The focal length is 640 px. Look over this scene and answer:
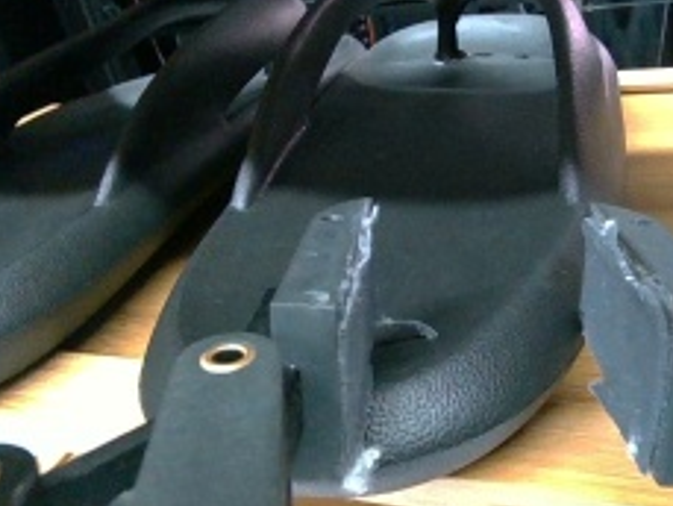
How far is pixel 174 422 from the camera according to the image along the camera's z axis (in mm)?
62

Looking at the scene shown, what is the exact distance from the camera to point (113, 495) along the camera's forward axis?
0.230ft

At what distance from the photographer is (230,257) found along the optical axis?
16.6 cm

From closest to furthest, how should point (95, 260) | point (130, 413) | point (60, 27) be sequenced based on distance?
point (130, 413) < point (95, 260) < point (60, 27)

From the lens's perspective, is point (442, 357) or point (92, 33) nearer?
point (442, 357)

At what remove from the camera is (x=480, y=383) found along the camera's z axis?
0.09 m

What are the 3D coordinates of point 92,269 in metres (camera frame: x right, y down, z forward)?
(-0.060, 0.004, 0.170)

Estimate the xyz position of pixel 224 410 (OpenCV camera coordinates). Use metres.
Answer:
(-0.010, 0.015, 0.064)

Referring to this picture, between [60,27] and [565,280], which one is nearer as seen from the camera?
[565,280]

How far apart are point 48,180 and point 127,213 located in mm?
44

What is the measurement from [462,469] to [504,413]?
10mm

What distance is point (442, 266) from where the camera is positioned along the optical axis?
0.13m

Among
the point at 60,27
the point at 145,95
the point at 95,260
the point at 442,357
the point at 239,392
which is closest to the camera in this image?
the point at 239,392

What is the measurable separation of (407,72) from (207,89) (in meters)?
0.07

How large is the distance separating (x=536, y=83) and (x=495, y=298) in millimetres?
130

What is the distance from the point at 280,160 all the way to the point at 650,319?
0.14 metres

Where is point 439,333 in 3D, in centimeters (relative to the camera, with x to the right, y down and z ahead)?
(1.6, 1.3, 10.0)

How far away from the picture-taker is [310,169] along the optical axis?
194 millimetres

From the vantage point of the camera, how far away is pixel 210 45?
8.68 inches

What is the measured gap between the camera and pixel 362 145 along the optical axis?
0.653ft

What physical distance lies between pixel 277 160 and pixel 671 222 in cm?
11.8

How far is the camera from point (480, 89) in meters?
0.21

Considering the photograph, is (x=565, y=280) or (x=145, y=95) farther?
(x=145, y=95)
